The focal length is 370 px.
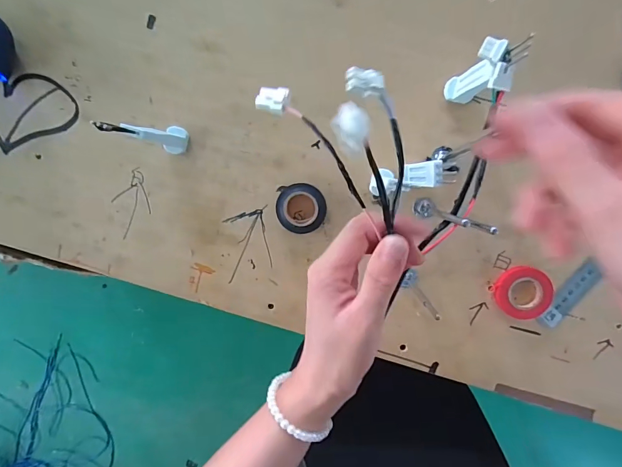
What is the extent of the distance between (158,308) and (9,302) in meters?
0.47

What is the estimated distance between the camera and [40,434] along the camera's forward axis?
129.9 centimetres

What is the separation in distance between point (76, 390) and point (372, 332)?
4.651 feet

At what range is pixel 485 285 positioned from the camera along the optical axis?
16.65 inches

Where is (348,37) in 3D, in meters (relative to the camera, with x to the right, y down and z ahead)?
(0.039, -0.206, 0.395)

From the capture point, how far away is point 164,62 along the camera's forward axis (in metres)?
0.40

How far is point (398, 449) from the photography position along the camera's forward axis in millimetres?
498

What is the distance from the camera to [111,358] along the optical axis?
4.175 ft

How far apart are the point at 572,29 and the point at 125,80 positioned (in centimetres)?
47.6

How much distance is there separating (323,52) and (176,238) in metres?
0.26

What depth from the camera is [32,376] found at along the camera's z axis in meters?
1.27

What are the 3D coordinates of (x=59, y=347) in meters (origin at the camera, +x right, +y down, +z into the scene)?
(-0.841, 0.381, 1.248)

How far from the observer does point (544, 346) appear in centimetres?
43.3

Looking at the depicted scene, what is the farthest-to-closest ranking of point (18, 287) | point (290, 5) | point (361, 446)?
point (18, 287), point (361, 446), point (290, 5)

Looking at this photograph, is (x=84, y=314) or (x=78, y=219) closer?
(x=78, y=219)

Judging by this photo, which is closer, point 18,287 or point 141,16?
point 141,16

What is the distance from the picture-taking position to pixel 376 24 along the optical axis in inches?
15.43

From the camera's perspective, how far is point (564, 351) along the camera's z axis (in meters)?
0.43

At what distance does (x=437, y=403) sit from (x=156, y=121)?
504mm

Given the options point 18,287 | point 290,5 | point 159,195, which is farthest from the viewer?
point 18,287

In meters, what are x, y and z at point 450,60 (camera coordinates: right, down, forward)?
(0.144, -0.179, 0.386)

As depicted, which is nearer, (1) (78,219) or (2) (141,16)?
(2) (141,16)

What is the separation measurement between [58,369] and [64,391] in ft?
0.26
